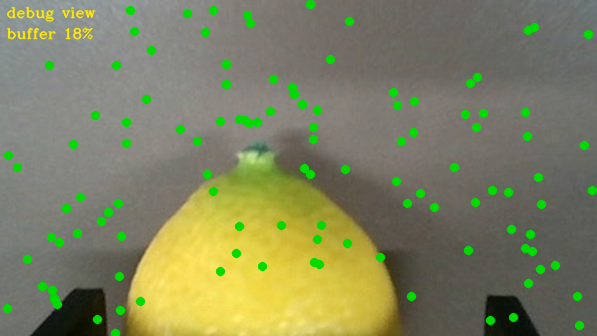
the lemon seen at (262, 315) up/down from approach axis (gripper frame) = up 22 millimetres
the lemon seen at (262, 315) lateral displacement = left 4 millimetres
